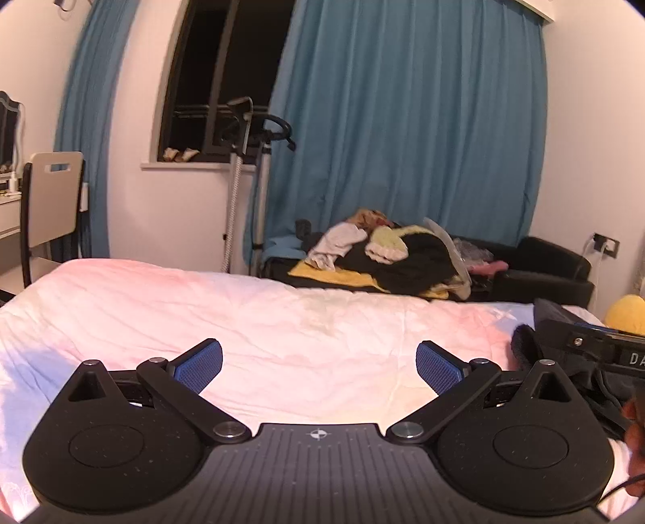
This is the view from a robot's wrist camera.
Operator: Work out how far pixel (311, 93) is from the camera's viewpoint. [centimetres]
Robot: 134 cm
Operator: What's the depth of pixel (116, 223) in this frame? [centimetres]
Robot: 155 cm
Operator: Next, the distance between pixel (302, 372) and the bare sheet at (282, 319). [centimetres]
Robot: 13 cm
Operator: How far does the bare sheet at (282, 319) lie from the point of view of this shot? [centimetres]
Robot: 50 cm
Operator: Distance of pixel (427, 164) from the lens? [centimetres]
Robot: 150 cm
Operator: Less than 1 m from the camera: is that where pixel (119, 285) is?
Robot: yes
